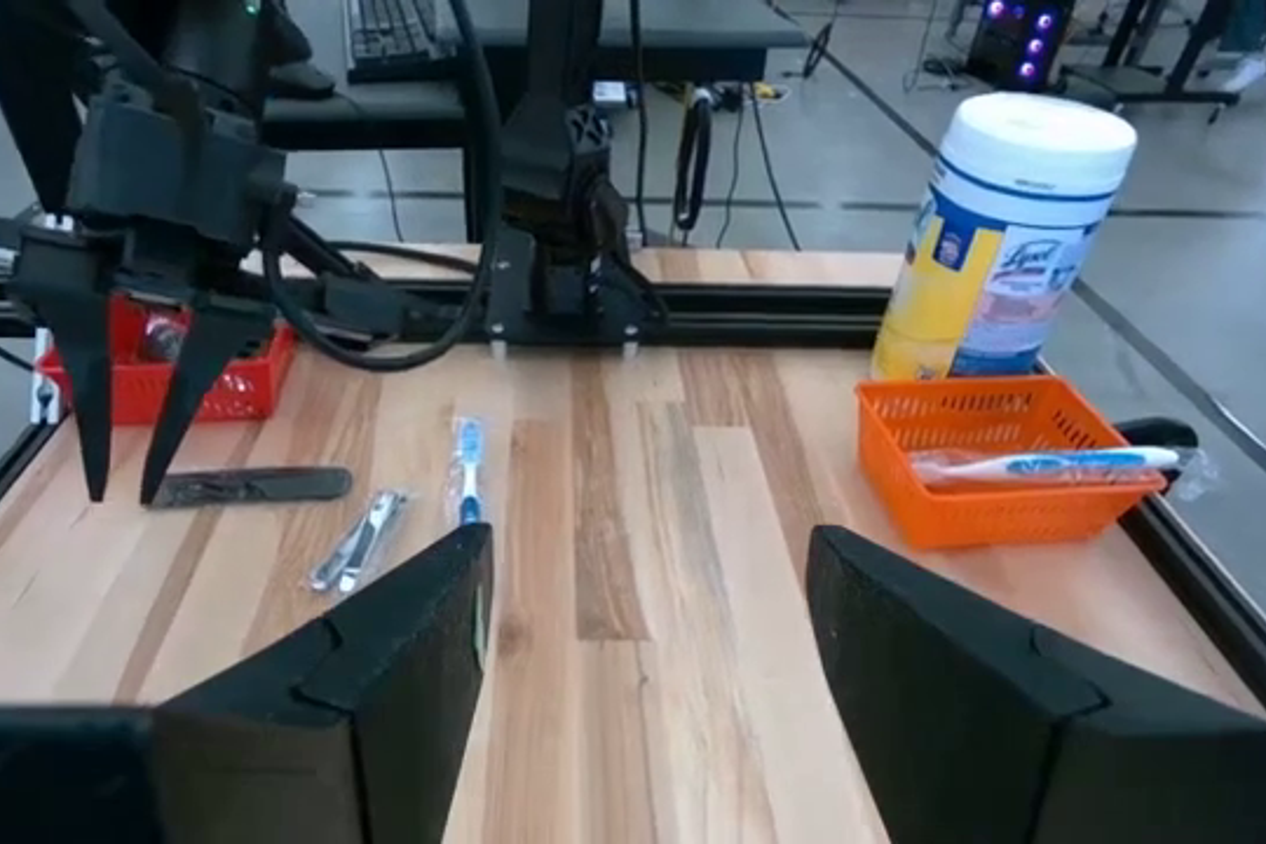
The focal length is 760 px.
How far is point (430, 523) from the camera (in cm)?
47.7
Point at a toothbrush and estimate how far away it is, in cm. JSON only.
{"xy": [1018, 467], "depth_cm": 46.2}
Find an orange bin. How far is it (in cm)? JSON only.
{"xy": [992, 418], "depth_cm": 53.5}
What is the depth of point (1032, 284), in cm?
49.1
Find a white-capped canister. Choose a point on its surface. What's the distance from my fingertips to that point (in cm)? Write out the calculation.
Where the fingertips would meet: at (652, 553), depth ≈ 10.9 cm
White-capped canister: at (1035, 153), depth ≈ 45.3 cm
Forward = object depth − fingertip depth = 45.3 − 10.9 = 34.4 cm
Right of the fingertips ≈ 26.4 cm
Down from the fingertips ≈ -18.1 cm
Total distance = √(forward² + right² + down²) = √(34.4² + 26.4² + (-18.1)²) = 47.0 cm
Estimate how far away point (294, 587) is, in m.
0.435
